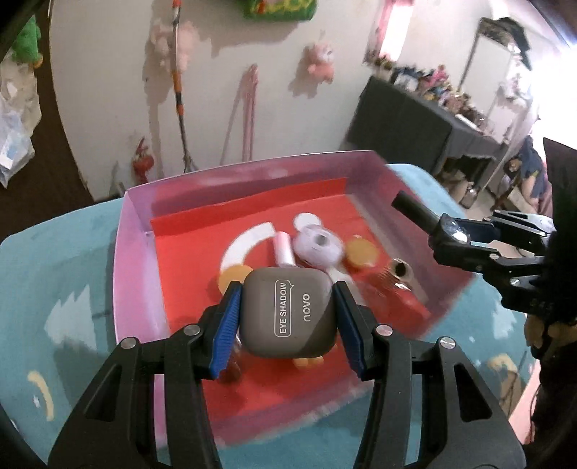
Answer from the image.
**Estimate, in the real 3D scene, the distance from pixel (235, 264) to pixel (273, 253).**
5 cm

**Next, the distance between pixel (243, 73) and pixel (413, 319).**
118 cm

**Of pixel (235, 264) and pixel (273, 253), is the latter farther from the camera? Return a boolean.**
true

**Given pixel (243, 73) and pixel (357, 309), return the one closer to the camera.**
pixel (357, 309)

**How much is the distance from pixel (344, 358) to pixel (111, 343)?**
22 cm

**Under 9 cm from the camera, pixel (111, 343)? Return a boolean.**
false

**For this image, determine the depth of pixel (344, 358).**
17 cm

